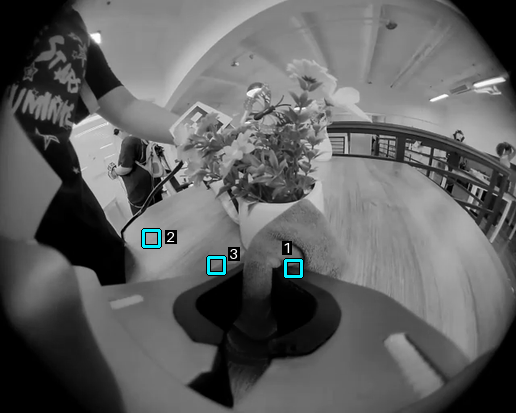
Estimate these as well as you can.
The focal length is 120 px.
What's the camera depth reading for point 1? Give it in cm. 9.0
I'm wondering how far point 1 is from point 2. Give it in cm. 29.9
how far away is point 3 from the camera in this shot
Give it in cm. 14.7
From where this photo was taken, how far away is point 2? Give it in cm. 21.6
